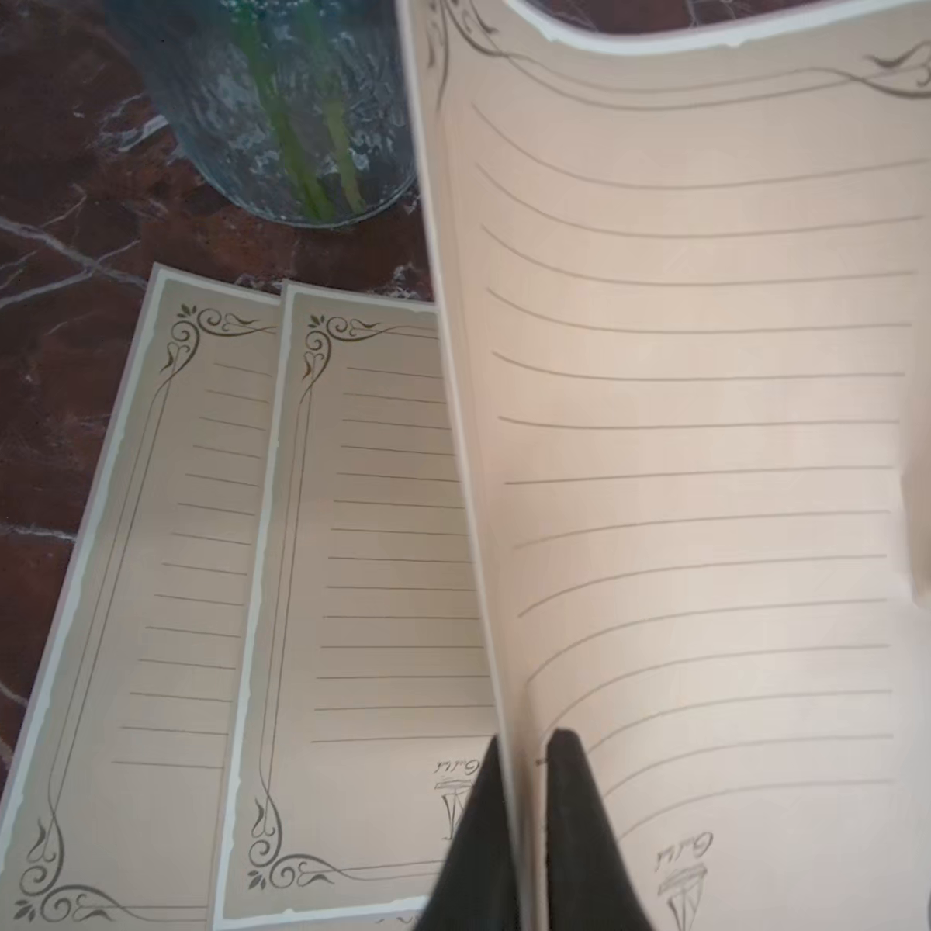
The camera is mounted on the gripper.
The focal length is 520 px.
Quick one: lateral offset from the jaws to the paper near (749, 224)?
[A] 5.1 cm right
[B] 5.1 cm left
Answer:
A
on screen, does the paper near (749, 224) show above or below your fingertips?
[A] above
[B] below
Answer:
A
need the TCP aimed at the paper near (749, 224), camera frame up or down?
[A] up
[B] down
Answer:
A
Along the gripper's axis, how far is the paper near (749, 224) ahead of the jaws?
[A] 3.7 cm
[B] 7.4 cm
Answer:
B
